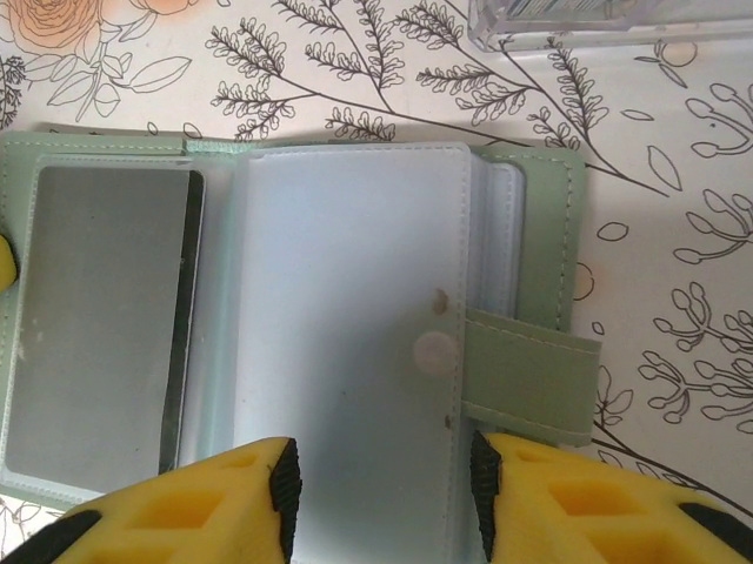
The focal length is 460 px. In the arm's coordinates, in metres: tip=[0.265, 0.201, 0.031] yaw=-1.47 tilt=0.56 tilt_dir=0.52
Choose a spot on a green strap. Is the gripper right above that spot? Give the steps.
Green strap: at (530, 384)
Spot straight below the gripper: (391, 449)
Gap right in the picture ≈ 0.028 m
Gap up in the picture ≈ 0.013 m
Picture right, in the arm's axes = (cos(yaw), sin(yaw)) = (cos(-1.47), sin(-1.47)) = (0.101, -0.995)
Picture up, in the arm's axes = (-sin(yaw), cos(yaw)) = (0.995, 0.101)
Move = gap right × picture right + gap up × picture up = 0.028 × (0.101, -0.995) + 0.013 × (0.995, 0.101) = (0.016, -0.027) m
New position = tip + move = (0.265, 0.201) + (0.016, -0.027) = (0.281, 0.174) m
Length of the move = √(0.016² + (-0.027)²) = 0.031 m
Lined up (within 0.02 m)? 0.031 ≥ 0.02, so no
